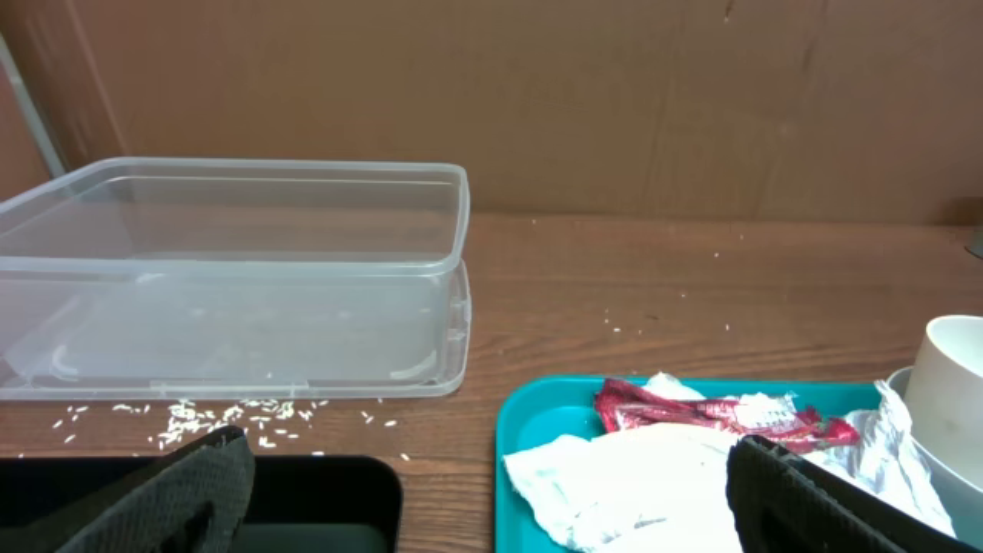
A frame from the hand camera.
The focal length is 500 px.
State whether the gripper appears to the left or right of the white cup in the photo. -> left
Can you say whether the small bowl @ [946, 481] must move left to come in line with the gripper, which is not moving? -> Yes.
To get the small bowl @ [946, 481] to the white cup, which way does it have to go in the frame: down or up? -> up
